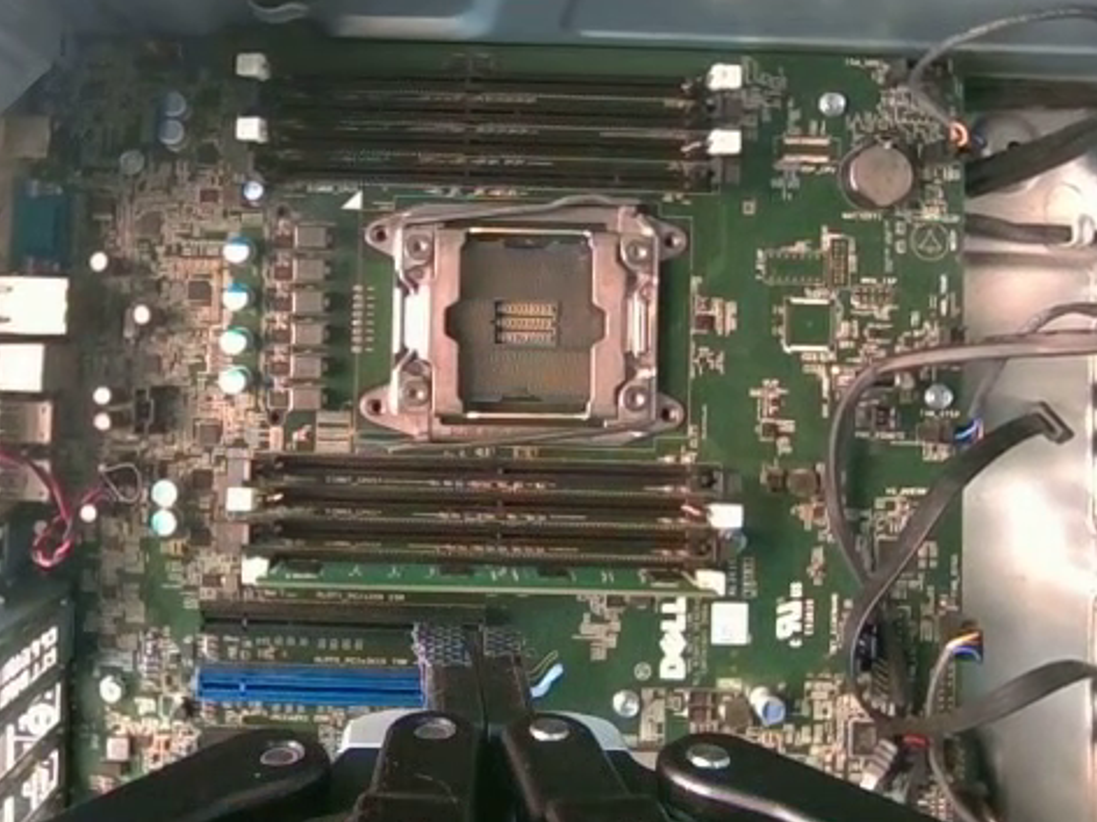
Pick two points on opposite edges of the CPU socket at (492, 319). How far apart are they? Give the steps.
Actual span: about 8.3 cm
Edge pixels: (396, 319), (656, 319)
Span in the image = 656 - 396 = 260 px
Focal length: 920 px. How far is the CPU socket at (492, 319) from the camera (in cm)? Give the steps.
Depth = focal length * actual span / span in the image = 920 * 8.3 / 260 = 29.4 cm
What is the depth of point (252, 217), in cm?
30.1
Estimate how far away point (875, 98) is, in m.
0.301
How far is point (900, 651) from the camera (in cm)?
28.8
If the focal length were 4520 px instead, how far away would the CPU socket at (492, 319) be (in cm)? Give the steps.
Depth = focal length * actual span / span in the image = 4520 * 8.3 / 260 = 144.3 cm
